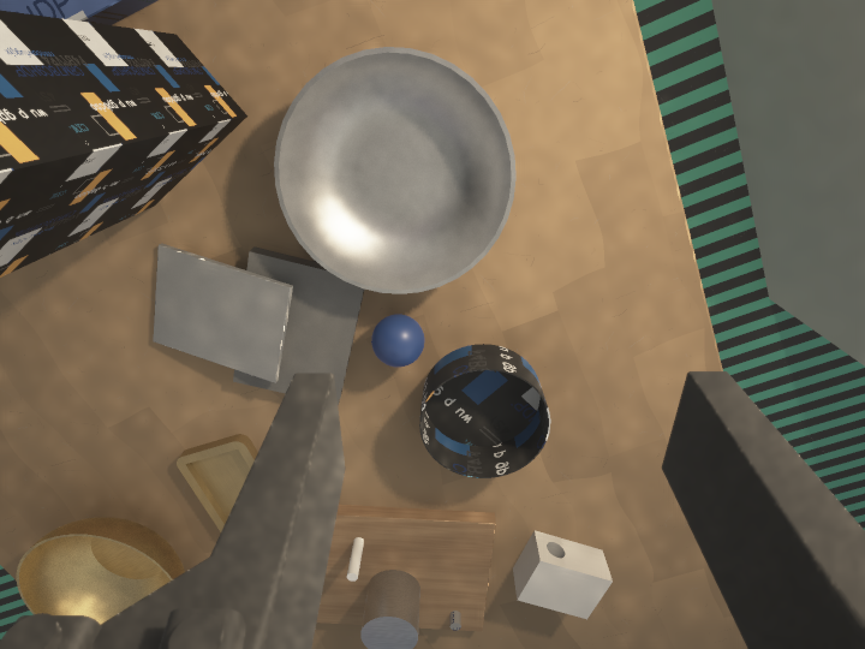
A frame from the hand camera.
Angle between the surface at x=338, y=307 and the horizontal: 0°
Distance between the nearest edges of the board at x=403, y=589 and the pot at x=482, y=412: 7.4 cm
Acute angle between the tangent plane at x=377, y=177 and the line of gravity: 90°
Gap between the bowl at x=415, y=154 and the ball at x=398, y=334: 2.9 cm
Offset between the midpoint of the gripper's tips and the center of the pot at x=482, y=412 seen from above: 19.4 cm
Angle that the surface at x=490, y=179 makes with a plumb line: 42°
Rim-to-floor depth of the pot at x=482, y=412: 4.0 cm
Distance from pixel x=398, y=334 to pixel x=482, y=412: 11.4 cm
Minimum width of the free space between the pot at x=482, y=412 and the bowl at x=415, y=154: 6.8 cm
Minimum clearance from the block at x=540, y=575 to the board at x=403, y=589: 2.4 cm
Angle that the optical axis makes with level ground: 66°
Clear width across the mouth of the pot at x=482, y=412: 9.8 cm
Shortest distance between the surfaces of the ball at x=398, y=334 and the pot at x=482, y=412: 2.1 cm
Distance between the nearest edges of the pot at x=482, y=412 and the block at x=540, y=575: 10.5 cm
